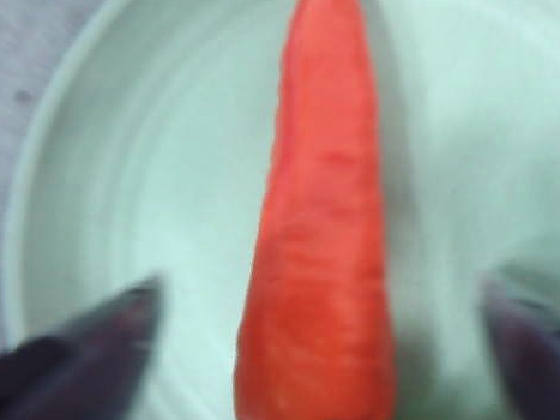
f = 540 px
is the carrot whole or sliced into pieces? It looks like a single piece, not sliced up.
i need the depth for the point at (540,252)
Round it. Approx. 6 in.
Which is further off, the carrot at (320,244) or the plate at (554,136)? The plate.
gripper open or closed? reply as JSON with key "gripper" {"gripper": "open"}
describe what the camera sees A blurry close-up of an orange-red carrot on a pale green plate, with dark gripper fingers at the lower left and right edges.
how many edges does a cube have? 12 edges
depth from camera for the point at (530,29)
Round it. Approx. 6 in.
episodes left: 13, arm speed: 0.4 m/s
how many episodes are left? There are 13 episodes left.
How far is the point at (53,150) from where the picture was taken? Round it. Approx. 8 in.
